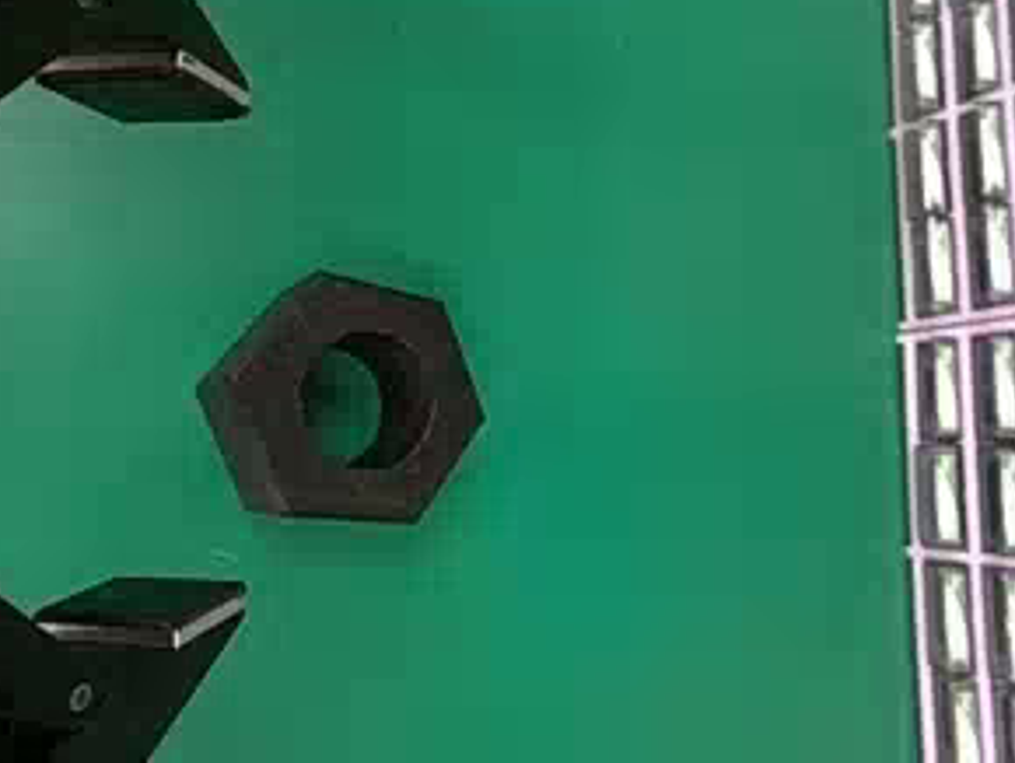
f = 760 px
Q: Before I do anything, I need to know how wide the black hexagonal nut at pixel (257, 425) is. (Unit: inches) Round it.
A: 4
